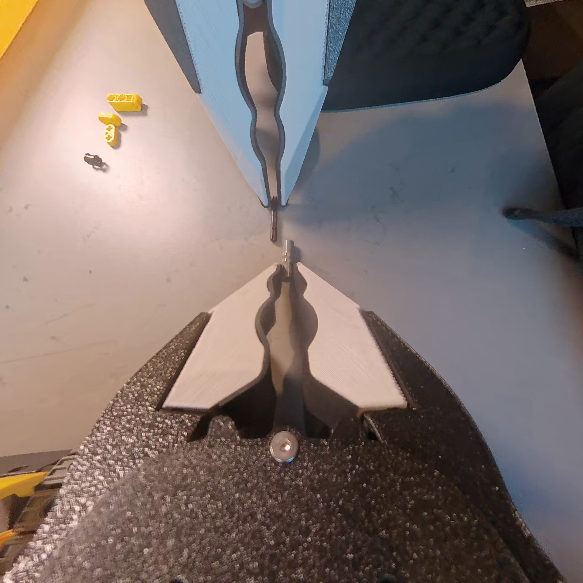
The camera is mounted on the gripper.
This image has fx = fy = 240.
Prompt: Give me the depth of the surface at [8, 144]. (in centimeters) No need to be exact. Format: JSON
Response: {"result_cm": 19}

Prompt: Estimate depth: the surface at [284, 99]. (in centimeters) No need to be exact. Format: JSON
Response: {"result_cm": 12}

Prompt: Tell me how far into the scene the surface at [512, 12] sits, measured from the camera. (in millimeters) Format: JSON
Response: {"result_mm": 164}

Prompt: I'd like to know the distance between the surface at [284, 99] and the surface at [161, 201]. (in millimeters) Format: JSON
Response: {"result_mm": 105}

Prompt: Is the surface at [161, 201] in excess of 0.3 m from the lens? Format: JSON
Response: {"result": false}

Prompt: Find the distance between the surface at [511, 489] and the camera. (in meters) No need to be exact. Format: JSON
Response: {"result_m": 0.12}

